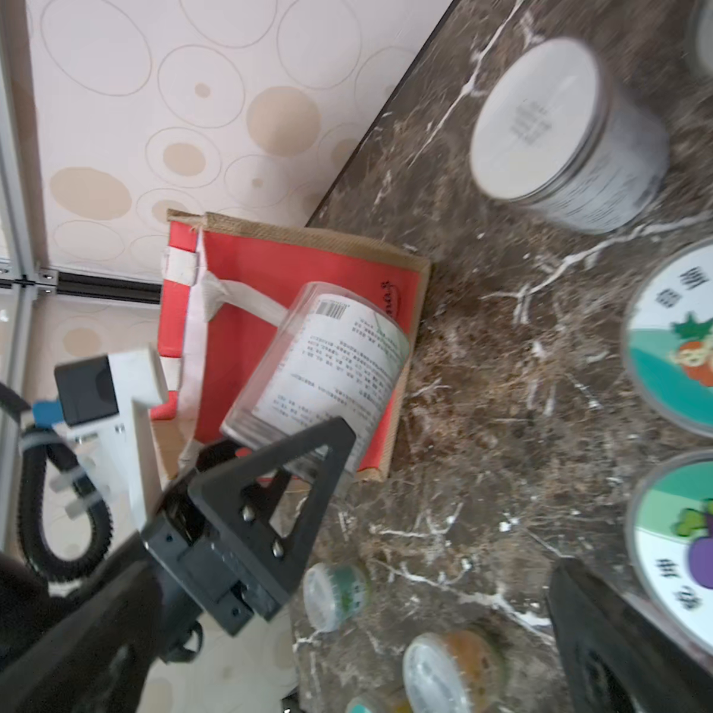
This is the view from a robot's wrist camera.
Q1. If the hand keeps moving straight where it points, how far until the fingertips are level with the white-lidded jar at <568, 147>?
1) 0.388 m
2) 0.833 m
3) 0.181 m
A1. 3

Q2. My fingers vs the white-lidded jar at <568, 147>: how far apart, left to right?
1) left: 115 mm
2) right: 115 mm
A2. 2

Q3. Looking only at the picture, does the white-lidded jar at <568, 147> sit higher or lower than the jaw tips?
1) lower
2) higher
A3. 2

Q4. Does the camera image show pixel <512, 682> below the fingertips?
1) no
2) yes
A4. 2

